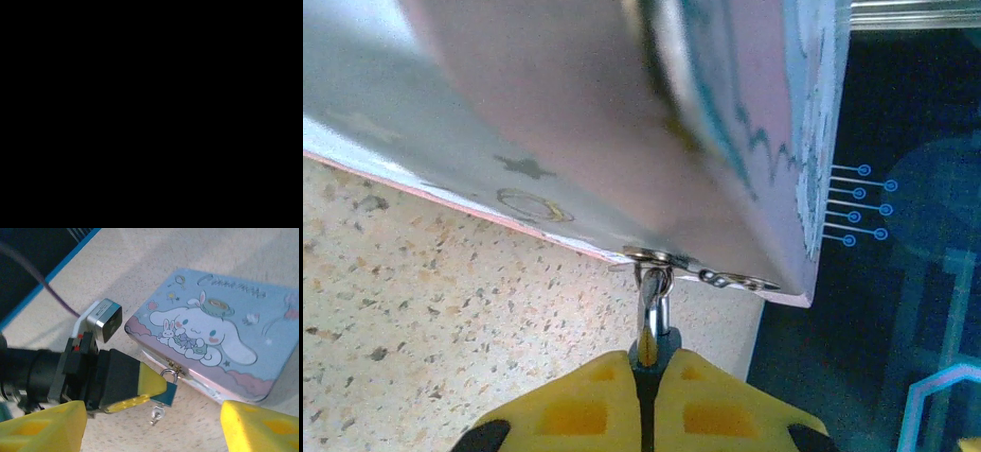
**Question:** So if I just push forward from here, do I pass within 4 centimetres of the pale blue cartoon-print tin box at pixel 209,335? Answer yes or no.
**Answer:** no

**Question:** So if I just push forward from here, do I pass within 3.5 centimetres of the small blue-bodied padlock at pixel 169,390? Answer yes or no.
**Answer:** no

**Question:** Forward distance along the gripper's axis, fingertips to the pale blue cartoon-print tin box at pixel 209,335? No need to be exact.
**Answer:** approx. 11 centimetres

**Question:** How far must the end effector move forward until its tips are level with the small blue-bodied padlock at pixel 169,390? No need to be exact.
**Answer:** approx. 8 centimetres

